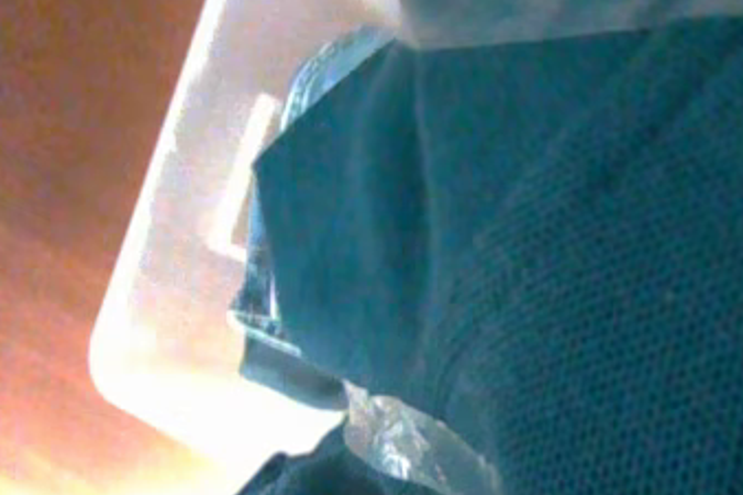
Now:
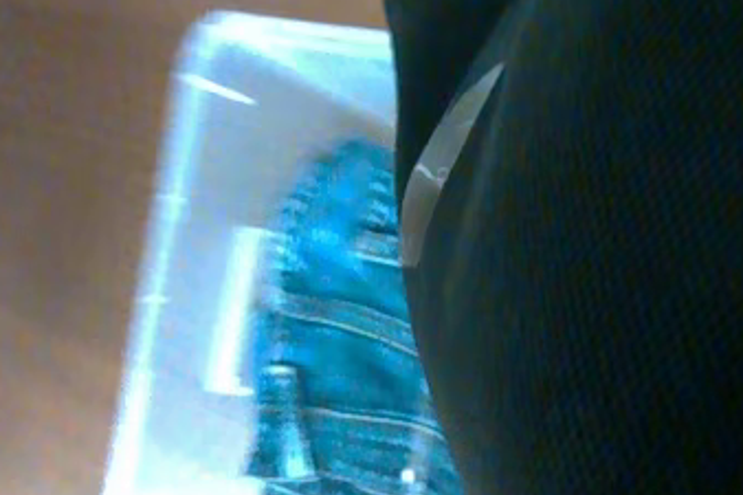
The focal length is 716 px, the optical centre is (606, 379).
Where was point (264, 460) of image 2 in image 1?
[255, 305]
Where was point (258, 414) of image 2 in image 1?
[254, 264]
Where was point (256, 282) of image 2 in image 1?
[265, 150]
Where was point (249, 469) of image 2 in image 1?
[239, 314]
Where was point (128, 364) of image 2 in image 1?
[115, 272]
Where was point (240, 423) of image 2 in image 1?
[232, 285]
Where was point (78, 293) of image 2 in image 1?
[72, 207]
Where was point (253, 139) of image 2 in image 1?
[279, 20]
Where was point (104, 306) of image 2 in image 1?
[98, 219]
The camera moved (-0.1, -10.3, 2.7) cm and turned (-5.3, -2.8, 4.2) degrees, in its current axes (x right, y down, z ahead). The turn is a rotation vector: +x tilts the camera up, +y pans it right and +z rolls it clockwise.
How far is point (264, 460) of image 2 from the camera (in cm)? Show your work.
Same point in image 1: (255, 305)
Lens distortion: small
Corrected for the turn = (255, 305) rotated by (5.3, 2.8, -4.2) degrees = (287, 264)
Shift in y = 264 - 460 = -196 px
Pixels from centre = 264 - 379 = -115 px
Depth = (focal length * move down - pixels from centre * move ahead) / shift = (716 * (-10.3) - (-115) * 2.7) / (-196) = (-7374.8 - (-310.5)) / (-196) = -7064.3 / (-196) = 36.0 cm
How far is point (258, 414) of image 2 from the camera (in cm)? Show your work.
Same point in image 1: (254, 264)
Lens distortion: small
Corrected for the turn = (254, 264) rotated by (5.3, 2.8, -4.2) degrees = (281, 223)
Shift in y = 223 - 414 = -191 px
Pixels from centre = 223 - 379 = -156 px
Depth = (focal length * move down - pixels from centre * move ahead) / shift = (716 * (-10.3) - (-156) * 2.7) / (-191) = (-7374.8 - (-421.2)) / (-191) = -6953.6 / (-191) = 36.4 cm
